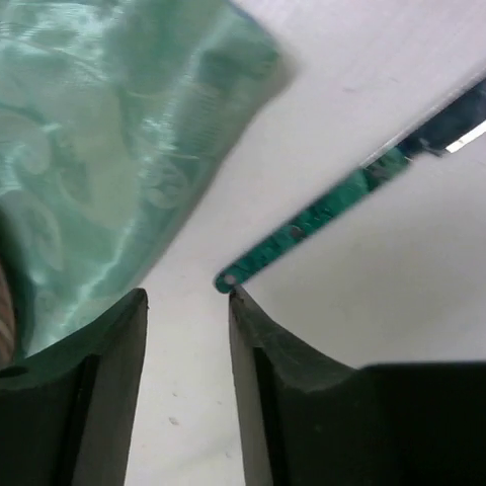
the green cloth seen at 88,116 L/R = left
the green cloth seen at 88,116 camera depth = 208 mm
